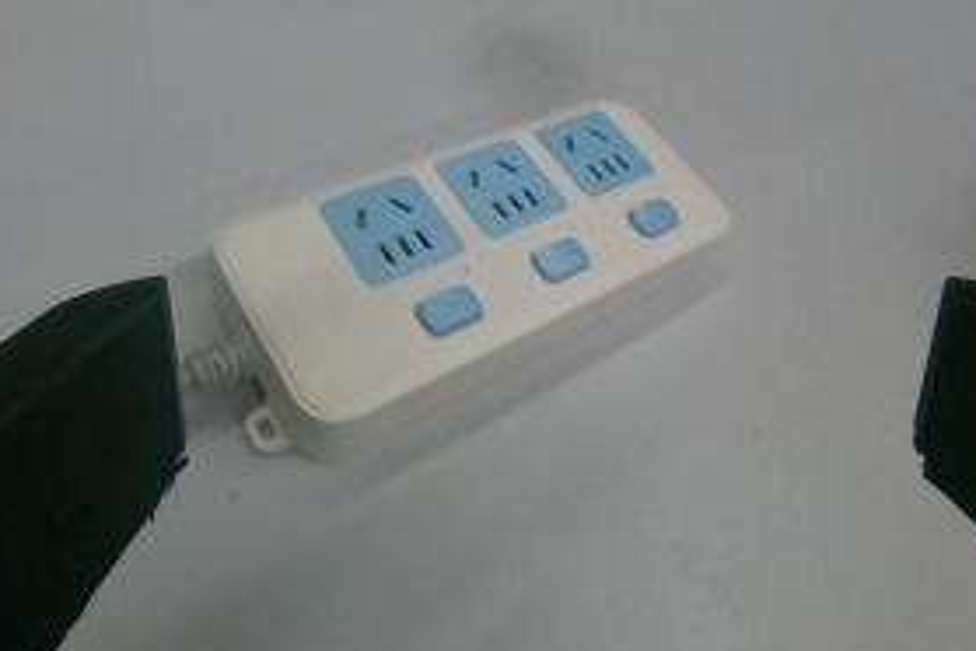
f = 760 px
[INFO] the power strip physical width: 73 mm
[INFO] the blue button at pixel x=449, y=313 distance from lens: 215 mm
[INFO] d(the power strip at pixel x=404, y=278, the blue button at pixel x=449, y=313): 17 mm
